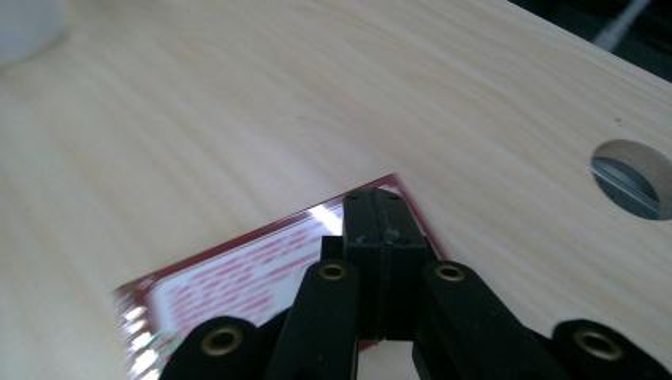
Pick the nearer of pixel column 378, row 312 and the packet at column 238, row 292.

pixel column 378, row 312

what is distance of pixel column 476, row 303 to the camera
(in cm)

about 6.0 cm

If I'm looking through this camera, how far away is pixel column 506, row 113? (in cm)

about 20.6 cm

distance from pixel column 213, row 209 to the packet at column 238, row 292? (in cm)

about 4.4 cm

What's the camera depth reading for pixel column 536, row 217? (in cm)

about 17.5 cm

